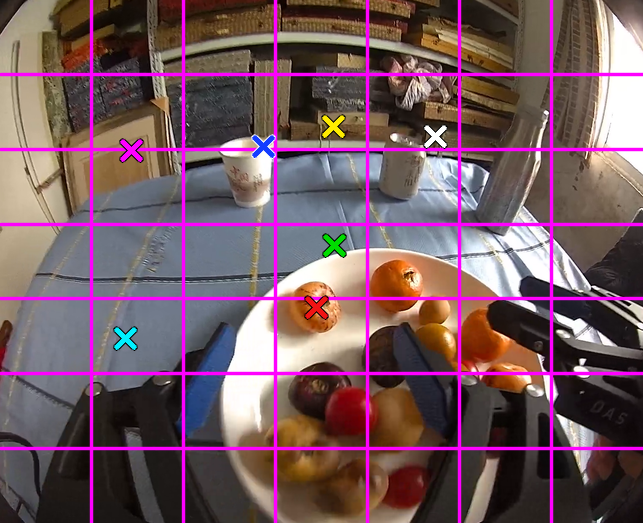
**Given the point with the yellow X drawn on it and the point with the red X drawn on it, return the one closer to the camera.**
The point with the red X drawn on it

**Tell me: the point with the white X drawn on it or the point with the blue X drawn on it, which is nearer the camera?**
The point with the blue X drawn on it

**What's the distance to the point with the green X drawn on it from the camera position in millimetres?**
299 millimetres

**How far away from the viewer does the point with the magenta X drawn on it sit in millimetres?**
837 millimetres

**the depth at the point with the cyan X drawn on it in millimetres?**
189 millimetres

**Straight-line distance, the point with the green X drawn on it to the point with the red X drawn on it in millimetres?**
123 millimetres

